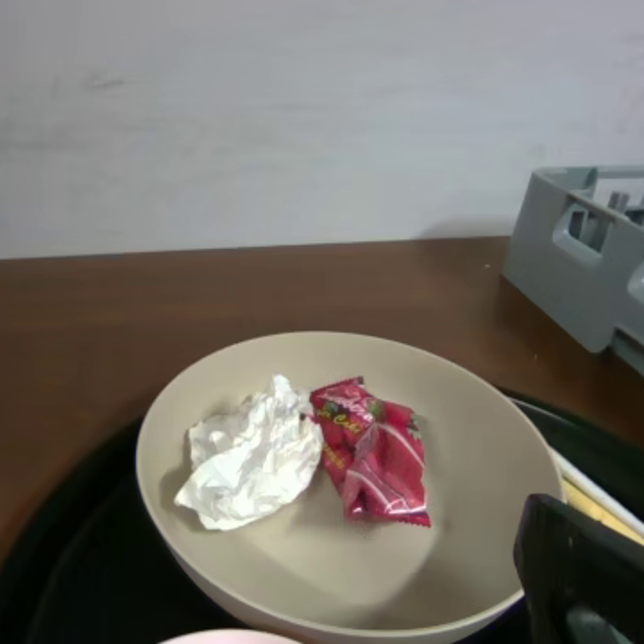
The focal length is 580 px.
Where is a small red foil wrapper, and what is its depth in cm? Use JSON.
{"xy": [374, 448], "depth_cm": 30.2}
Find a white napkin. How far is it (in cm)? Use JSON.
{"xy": [256, 446], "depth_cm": 28.7}
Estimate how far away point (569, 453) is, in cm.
34.1
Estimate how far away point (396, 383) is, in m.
0.358
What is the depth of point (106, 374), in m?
0.425
